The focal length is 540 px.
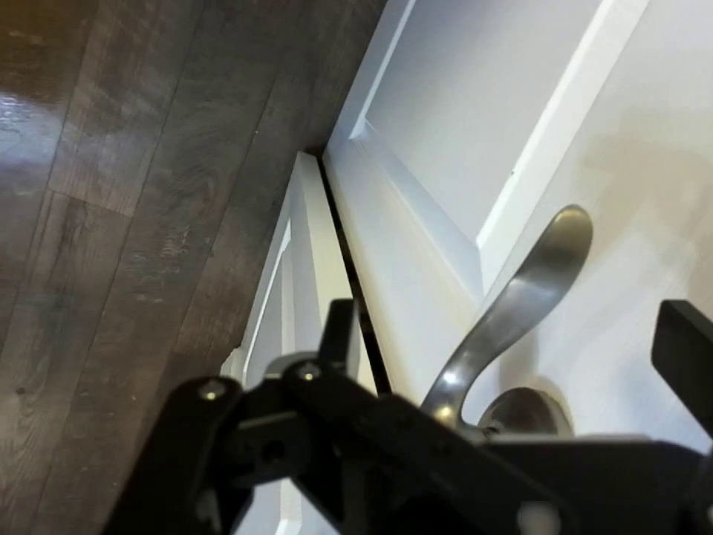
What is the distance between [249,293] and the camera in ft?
3.931

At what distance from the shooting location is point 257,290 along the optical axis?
1.196 metres

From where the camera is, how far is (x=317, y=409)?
0.340ft

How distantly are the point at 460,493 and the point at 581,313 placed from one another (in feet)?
0.553

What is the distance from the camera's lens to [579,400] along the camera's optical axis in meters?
0.204

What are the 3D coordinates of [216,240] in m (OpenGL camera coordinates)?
(-0.283, 0.056, -1.146)

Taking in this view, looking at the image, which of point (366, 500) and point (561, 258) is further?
point (561, 258)

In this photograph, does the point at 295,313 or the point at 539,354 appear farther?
the point at 295,313

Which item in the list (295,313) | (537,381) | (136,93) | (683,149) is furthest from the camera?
(136,93)

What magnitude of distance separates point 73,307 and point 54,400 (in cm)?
23.0

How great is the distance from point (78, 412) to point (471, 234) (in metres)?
1.181

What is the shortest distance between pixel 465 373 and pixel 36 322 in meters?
1.179

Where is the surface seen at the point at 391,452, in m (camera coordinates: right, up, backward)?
(0.006, -0.029, -0.084)

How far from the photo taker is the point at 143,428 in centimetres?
129.0

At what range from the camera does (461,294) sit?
337 millimetres

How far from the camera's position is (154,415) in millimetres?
1281

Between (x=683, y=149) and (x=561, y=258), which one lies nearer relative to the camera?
(x=561, y=258)

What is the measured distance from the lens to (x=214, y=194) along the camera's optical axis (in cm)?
110.9

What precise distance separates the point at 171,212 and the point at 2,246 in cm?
31.2

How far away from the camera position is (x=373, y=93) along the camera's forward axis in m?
0.843

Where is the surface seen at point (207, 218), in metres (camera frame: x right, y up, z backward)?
(-0.295, 0.099, -1.125)

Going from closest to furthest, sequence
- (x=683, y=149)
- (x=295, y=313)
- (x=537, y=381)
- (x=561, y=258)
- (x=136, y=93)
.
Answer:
(x=561, y=258)
(x=683, y=149)
(x=537, y=381)
(x=295, y=313)
(x=136, y=93)
